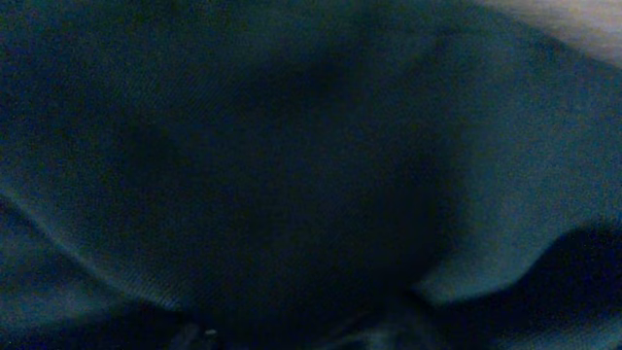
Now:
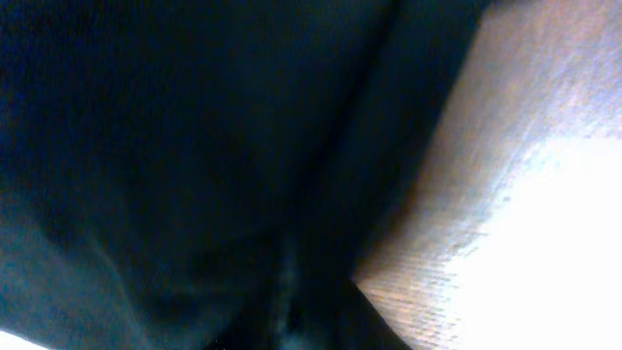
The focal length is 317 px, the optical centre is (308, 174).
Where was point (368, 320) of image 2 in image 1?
on the gripper
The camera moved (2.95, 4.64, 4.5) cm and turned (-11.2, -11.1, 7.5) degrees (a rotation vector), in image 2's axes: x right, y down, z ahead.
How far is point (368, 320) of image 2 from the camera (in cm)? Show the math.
Match in image 1: it moves with the camera, so can't triangulate
Depth ~ 6.4 cm
